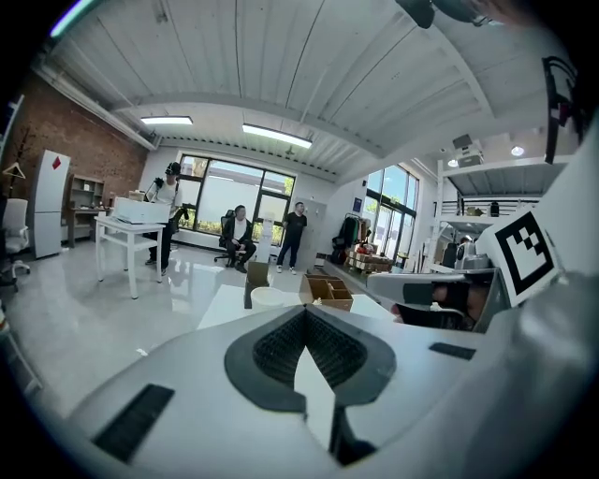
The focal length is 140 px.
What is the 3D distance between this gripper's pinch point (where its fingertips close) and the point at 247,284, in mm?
420

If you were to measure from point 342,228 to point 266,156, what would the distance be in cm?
290.2

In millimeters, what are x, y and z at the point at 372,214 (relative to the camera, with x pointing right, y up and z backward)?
(2460, 792, -4654)

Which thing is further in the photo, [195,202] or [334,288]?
[195,202]

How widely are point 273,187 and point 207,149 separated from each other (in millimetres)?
2096

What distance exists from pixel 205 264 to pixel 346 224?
3.59 metres

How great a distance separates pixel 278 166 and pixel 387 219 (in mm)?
4375

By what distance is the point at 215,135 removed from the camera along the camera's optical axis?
2586 mm

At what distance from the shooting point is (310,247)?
3.57 metres

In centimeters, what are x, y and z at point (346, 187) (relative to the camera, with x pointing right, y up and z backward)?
(136.7, 152.9, -410.5)

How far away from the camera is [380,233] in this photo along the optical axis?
4902mm

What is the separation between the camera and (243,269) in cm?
247.4

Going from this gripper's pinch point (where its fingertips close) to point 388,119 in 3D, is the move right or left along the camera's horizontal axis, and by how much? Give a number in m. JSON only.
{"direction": "right", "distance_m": 1.201}

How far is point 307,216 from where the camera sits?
11.445ft

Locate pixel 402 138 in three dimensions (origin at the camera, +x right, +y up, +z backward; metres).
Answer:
(1.613, 1.579, -1.703)

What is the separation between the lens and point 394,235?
16.915 ft

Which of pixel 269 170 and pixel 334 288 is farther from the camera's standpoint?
pixel 269 170

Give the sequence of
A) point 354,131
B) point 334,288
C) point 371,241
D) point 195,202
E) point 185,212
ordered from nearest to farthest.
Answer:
point 334,288, point 354,131, point 185,212, point 195,202, point 371,241

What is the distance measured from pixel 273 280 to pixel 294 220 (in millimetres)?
1331

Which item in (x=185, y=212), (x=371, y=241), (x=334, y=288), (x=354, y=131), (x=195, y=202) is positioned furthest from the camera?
(x=371, y=241)

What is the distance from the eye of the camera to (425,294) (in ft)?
0.30

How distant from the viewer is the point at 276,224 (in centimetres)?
390.0

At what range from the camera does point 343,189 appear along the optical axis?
4082 mm

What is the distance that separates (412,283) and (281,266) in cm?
309.5

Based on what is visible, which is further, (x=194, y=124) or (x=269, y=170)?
(x=269, y=170)

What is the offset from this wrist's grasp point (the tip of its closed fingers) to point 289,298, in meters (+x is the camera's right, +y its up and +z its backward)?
(-0.065, -0.228, -0.498)

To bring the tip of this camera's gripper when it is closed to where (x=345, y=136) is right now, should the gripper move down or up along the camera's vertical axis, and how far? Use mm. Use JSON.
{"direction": "up", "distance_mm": 1700}
